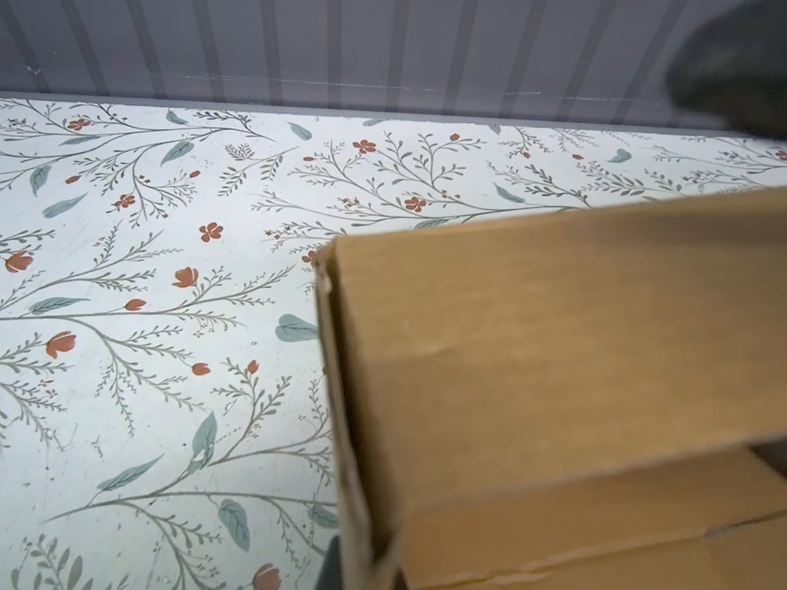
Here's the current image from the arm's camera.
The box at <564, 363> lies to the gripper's right.
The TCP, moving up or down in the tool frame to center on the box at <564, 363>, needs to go 5.6 cm up.
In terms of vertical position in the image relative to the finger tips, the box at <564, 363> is further up.
